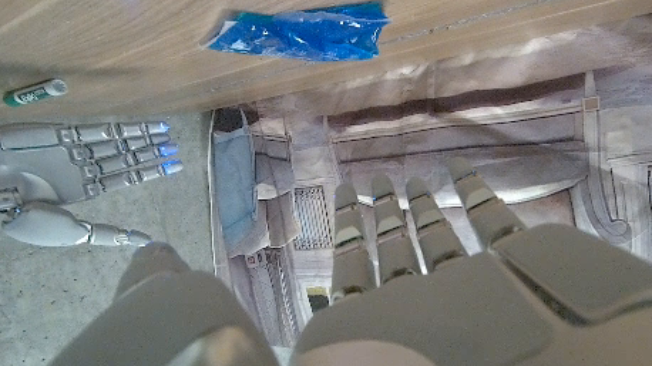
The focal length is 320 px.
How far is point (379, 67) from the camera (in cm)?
69.1
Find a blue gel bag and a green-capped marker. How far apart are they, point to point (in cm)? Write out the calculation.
Blue gel bag: at (295, 33), depth ~ 32.6 cm
Green-capped marker: at (32, 89), depth ~ 44.5 cm
Difference in the image plane ~ 39.8 cm
Depth difference = 44.5 - 32.6 = 11.9 cm
Total distance = sqrt(difference in the image plane**2 + depth difference**2) = sqrt(39.8**2 + 11.9**2) = 41.5 cm
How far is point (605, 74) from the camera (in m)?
0.617
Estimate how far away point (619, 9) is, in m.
0.493
